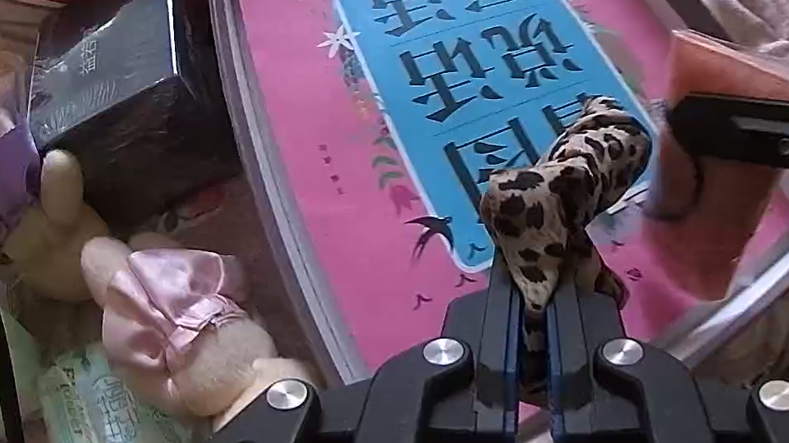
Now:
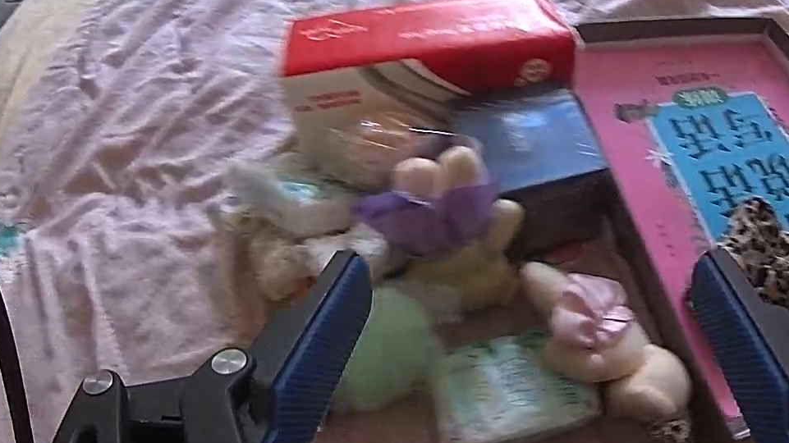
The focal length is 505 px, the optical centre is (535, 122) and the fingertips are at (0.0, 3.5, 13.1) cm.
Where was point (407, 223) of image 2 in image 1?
out of view
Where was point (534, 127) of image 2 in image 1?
[110, 34]
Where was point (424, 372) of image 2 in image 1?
[32, 388]
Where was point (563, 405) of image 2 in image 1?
out of view
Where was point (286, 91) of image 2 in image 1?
out of view
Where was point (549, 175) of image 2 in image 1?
[105, 103]
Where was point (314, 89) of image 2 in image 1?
out of view
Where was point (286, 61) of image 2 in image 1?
out of view
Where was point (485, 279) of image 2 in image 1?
[69, 261]
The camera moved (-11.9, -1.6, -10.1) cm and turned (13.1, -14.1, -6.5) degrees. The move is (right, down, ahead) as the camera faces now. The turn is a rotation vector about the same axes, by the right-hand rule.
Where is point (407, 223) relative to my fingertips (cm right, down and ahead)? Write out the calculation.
Same point in image 1: out of view, so can't triangulate
Depth ≈ 21.6 cm
Right of the camera ≈ -5.7 cm
Down from the camera ≈ 4.5 cm
From the fingertips = (right, down, depth) - fingertips = (-5.7, 4.5, 21.6) - (0.0, 3.5, 13.1) = (-5.7, 1.0, 8.5) cm
Would the fingertips close on that exact spot? no
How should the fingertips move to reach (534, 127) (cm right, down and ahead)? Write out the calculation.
Same point in image 1: (110, 34)
Lens distortion: too large to triangulate
Depth ≈ 27.8 cm
Right of the camera = (x - centre x) * depth / focal length = (534 - 535) * 27.8 / 505 = -0.1 cm
Down from the camera = (y - centre y) * depth / focal length = (127 - 122) * 27.8 / 505 = 0.3 cm
From the fingertips = (right, down, depth) - fingertips = (-0.1, 0.3, 27.8) - (0.0, 3.5, 13.1) = (-0.1, -3.2, 14.7) cm
Would the fingertips close on that exact spot? no
